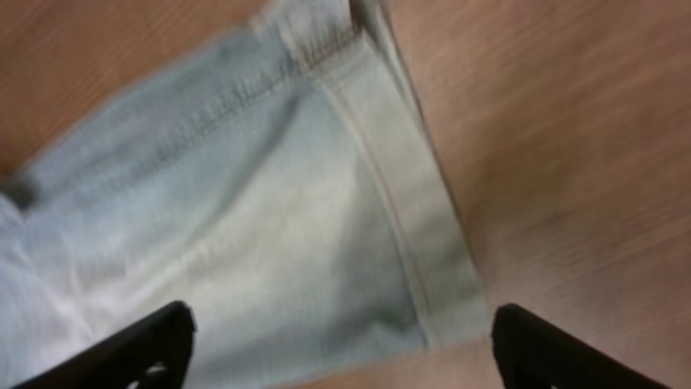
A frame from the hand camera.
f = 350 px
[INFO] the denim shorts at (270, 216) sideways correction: Left by 4.7 cm.
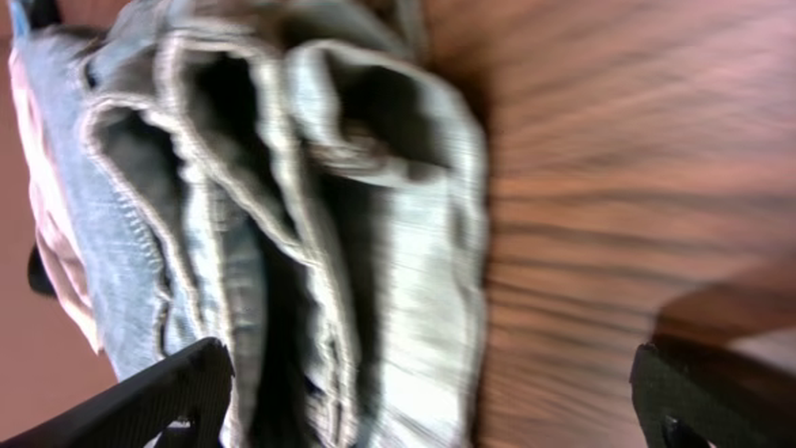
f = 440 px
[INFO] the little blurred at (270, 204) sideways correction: Left by 4.5 cm.
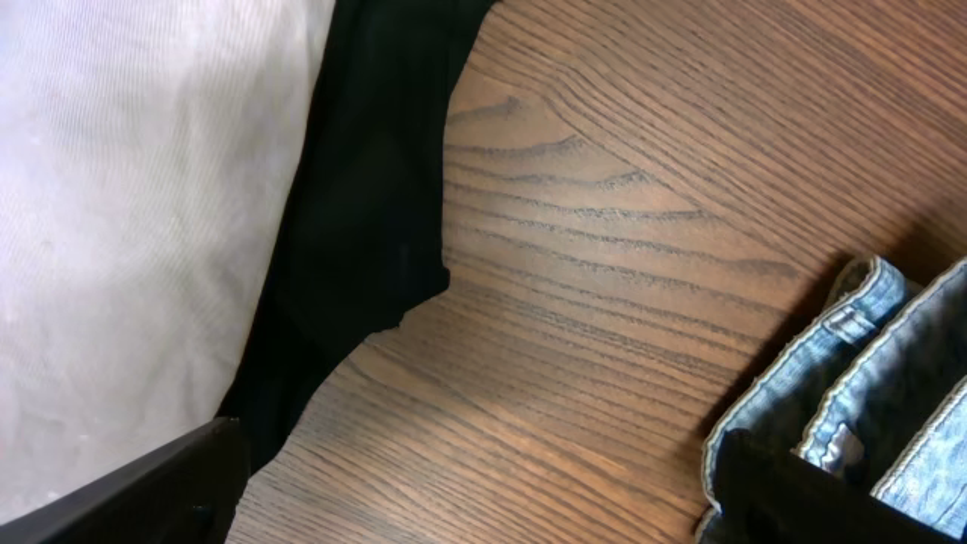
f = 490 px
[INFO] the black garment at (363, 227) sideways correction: Left by 4.6 cm.
